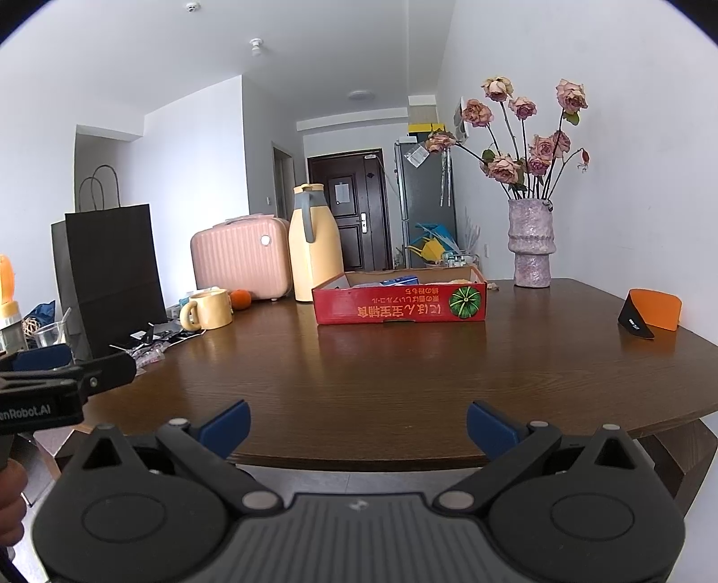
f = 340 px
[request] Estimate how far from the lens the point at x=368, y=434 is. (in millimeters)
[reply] Roughly 297 millimeters.
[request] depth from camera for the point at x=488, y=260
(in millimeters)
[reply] Approximately 2106 millimeters.
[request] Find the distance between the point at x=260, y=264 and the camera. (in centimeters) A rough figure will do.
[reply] Somewhere near 90 centimeters.
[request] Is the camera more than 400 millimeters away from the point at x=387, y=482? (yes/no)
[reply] No
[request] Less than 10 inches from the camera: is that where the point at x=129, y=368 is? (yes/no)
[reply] Yes
